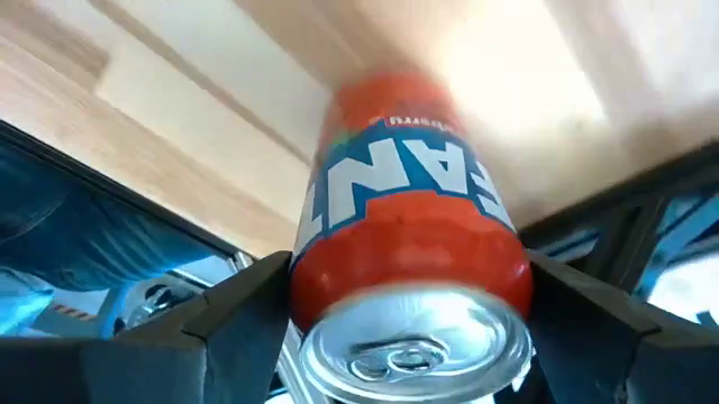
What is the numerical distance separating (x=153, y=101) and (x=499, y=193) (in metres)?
0.17

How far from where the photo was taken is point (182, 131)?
0.17 m

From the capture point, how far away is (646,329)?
6.2 centimetres

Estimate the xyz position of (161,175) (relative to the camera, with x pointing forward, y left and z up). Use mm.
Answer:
(191, 108, 15)

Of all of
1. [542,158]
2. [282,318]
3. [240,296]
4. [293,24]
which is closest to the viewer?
[240,296]

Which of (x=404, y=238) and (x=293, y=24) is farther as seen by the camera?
(x=293, y=24)

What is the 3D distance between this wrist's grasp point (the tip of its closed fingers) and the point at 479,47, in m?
0.09

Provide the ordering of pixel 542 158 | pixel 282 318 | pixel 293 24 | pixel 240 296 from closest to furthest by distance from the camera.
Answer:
pixel 240 296 → pixel 282 318 → pixel 293 24 → pixel 542 158

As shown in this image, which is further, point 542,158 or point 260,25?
point 542,158

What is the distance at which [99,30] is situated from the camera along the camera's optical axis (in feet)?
0.46

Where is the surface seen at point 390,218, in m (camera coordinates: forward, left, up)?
(0.079, -0.005, -0.003)

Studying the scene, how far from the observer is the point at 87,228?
21.9cm

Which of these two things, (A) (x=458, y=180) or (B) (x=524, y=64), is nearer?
(A) (x=458, y=180)

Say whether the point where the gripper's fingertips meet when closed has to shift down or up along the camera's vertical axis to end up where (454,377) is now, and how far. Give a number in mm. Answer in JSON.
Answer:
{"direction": "down", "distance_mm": 24}

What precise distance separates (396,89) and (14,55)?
0.16 meters

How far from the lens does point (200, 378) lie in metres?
0.06

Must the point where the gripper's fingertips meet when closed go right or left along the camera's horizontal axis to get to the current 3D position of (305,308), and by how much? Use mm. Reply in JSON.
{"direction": "left", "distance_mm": 24}

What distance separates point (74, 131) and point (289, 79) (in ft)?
0.37

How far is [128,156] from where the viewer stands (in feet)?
0.60

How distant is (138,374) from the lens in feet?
0.15

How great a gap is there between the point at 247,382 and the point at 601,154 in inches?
7.03

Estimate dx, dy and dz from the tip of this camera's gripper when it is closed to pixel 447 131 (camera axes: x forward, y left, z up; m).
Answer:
(0.002, -0.014, 0.041)

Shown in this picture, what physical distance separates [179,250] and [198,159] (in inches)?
2.95

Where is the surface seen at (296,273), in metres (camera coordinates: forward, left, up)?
(0.086, 0.016, -0.016)

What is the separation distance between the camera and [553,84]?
150mm

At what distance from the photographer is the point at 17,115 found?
0.552 ft

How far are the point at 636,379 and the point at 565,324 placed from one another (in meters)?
0.02
